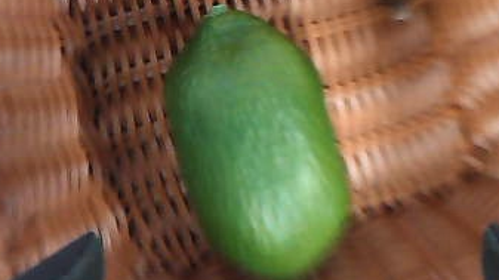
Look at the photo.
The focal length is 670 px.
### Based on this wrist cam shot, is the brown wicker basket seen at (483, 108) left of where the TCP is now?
no

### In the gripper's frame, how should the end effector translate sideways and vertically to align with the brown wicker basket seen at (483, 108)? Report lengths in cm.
right by 6.7 centimeters and down by 2.1 centimeters

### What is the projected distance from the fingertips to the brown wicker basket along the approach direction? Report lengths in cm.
11.9 centimeters

